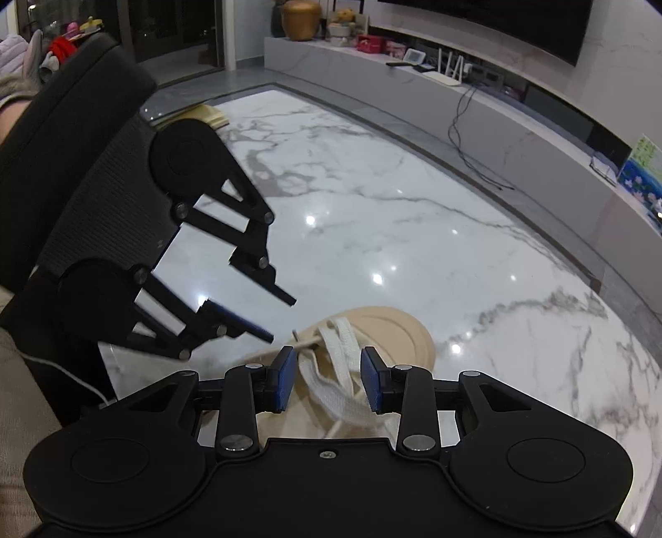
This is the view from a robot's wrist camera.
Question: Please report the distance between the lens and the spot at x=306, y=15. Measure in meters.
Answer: 1.710m

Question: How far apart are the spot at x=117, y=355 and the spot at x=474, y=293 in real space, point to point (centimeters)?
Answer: 41.5cm

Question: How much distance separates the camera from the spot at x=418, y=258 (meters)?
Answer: 0.379m

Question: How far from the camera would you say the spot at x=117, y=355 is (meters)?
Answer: 0.264m

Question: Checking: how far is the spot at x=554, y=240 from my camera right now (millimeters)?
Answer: 1084mm

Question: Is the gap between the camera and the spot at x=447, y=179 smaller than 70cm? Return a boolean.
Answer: true

